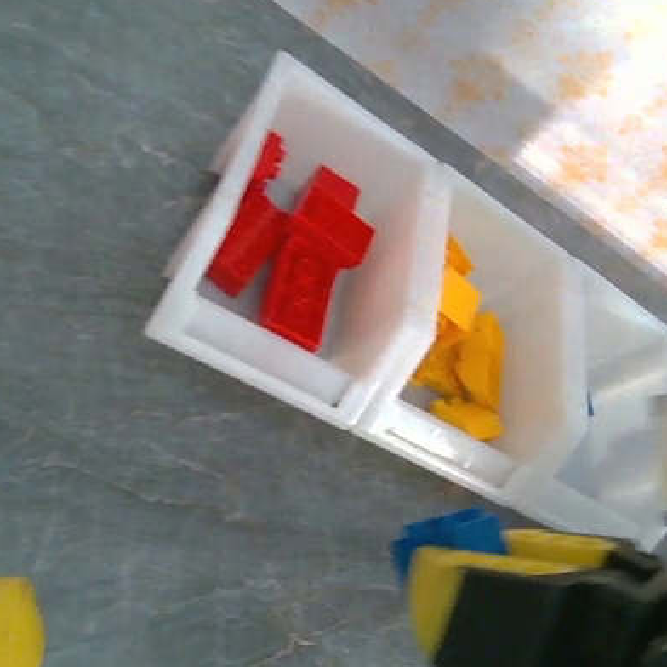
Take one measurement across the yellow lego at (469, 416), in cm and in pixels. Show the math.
Physical size ≈ 4.4 cm
Edge pixels: (438, 401), (500, 432)
Size in the image = √((500 - 438)² + (432 - 401)²) = 69 px
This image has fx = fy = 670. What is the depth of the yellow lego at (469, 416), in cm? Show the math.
Depth = focal length × physical size / size in the image = 670 × 4.4 / 69 = 42.7 cm
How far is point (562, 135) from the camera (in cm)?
63.6
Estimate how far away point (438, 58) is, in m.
0.587
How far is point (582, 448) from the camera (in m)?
0.523
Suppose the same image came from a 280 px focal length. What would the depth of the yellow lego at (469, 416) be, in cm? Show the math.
Depth = focal length × physical size / size in the image = 280 × 4.4 / 69 = 17.9 cm
